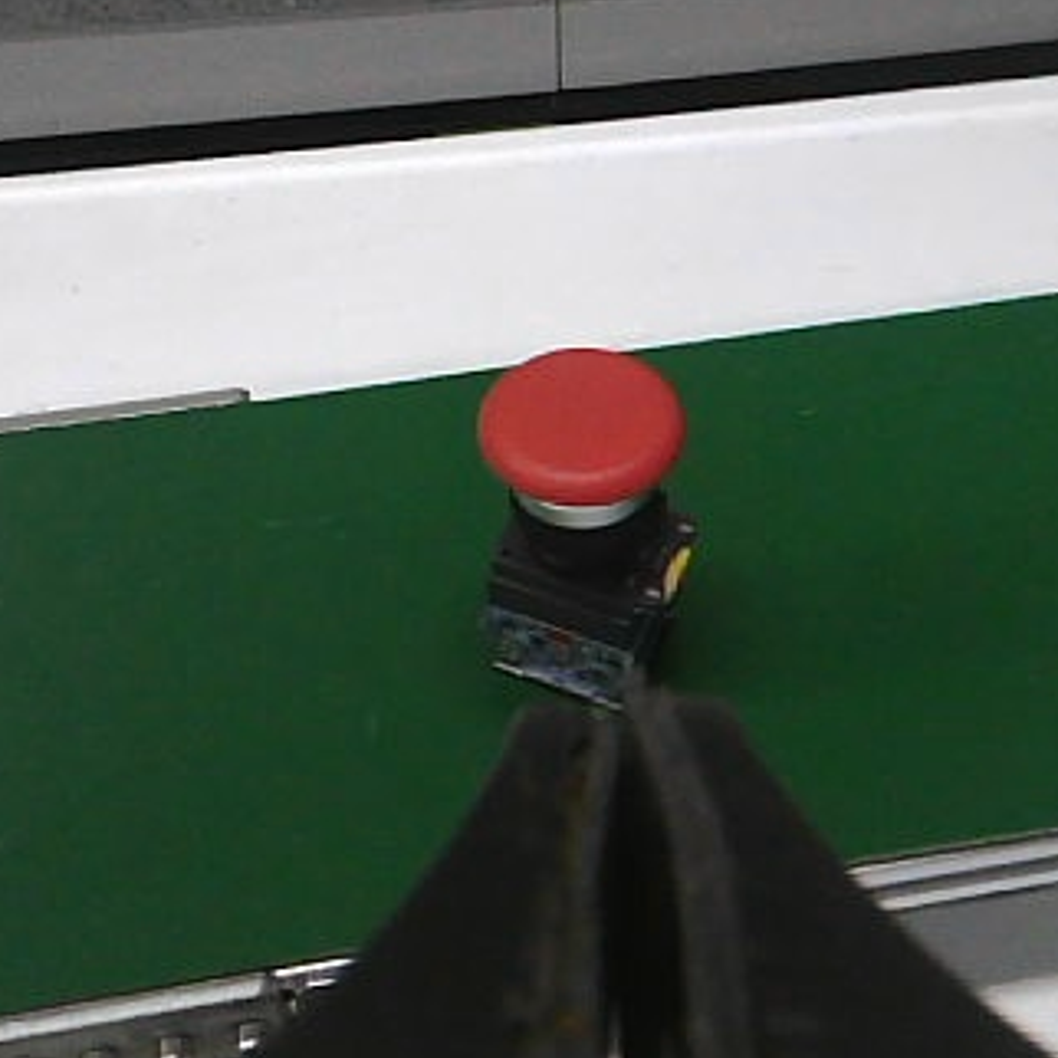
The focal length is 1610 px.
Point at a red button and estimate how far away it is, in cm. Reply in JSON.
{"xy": [583, 428], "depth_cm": 29.8}
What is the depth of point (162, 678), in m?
0.349
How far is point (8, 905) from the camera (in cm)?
31.5
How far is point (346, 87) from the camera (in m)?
0.568
